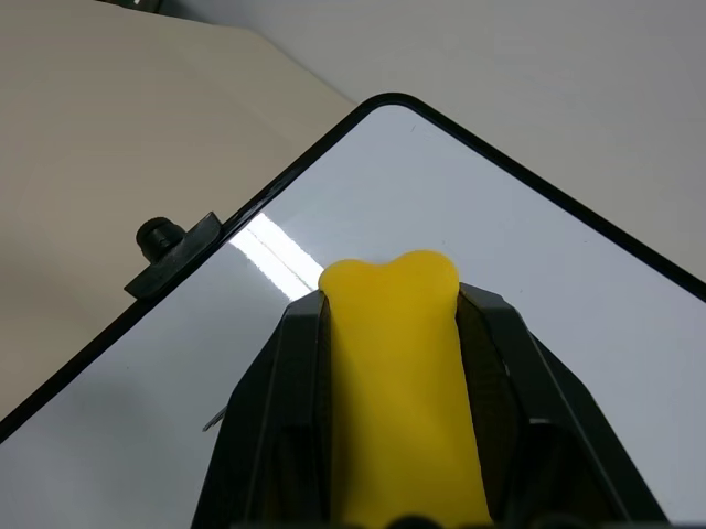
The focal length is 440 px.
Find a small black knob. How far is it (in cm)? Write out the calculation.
Pixel: (158, 236)
Edges: (141, 250), (173, 223)
Apparent span = sqrt((173 - 141)**2 + (250 - 223)**2) = 42 px
True span ~ 1.2 cm
Distance from the camera = focal length * true span / apparent span = 440 * 1.2 / 42 = 12.6 cm
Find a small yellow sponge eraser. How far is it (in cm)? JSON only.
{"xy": [403, 443], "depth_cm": 8.4}
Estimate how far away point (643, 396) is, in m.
0.106
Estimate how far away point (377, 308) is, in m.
0.096
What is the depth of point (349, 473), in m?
0.085
